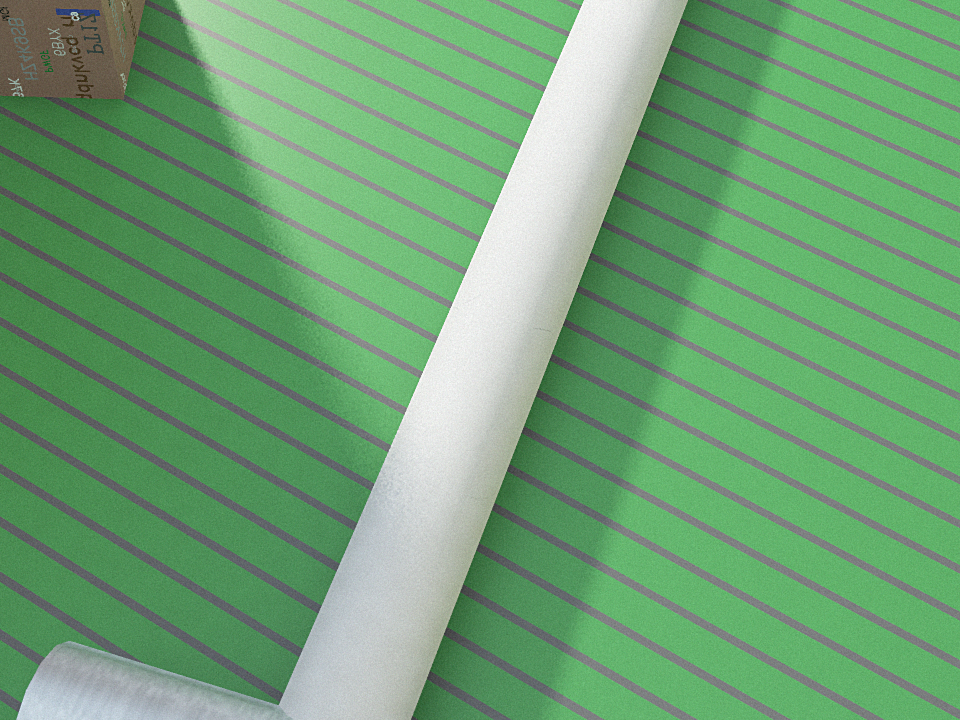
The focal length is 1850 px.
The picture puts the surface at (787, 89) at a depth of 0.47 metres.
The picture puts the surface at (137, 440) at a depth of 0.41 metres.
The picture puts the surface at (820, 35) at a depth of 0.48 metres.
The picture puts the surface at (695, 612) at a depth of 0.38 metres.
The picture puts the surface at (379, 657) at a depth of 0.35 metres.
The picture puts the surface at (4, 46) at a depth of 0.46 metres.
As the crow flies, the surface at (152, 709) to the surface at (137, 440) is 0.08 metres.
